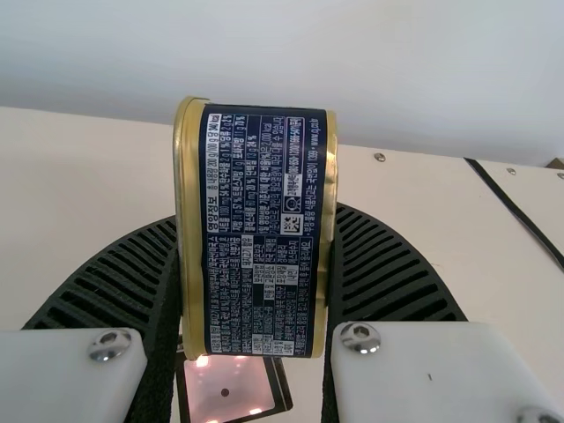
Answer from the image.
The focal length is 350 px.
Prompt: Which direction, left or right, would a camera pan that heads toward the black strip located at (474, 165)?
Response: Right

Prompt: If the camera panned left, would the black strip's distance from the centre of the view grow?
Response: Yes

